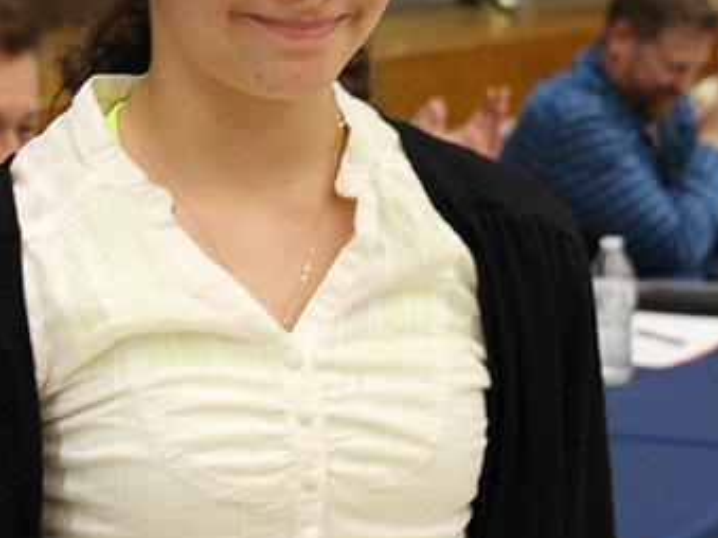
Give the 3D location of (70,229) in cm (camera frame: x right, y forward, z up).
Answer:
(-16, 102, 2)

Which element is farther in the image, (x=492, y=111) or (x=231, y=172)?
(x=492, y=111)

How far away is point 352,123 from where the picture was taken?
1.13 meters

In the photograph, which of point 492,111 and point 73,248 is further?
point 492,111

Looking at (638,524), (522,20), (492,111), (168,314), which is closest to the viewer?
(168,314)

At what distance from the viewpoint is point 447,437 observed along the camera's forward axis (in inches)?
42.6

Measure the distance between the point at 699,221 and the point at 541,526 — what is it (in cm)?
214

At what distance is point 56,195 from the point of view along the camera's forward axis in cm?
103

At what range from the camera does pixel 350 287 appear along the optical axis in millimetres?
1064

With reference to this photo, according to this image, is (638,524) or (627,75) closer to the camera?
(638,524)

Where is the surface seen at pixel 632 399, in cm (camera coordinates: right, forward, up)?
(35, 234, -17)

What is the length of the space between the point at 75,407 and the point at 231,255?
131 millimetres

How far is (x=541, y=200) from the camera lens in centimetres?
115

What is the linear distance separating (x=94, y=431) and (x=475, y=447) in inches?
9.2

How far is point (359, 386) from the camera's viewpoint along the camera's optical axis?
1053 mm

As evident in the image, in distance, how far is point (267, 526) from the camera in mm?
1028

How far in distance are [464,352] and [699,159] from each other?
7.60 feet

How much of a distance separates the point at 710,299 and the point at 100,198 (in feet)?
6.25

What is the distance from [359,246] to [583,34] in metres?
4.57

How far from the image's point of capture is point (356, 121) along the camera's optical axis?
1137mm

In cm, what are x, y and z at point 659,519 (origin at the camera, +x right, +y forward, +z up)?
(30, 184, -25)

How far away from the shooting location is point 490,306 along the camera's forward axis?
3.61ft

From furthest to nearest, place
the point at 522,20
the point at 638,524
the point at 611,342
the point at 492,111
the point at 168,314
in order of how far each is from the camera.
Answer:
the point at 522,20
the point at 492,111
the point at 611,342
the point at 638,524
the point at 168,314
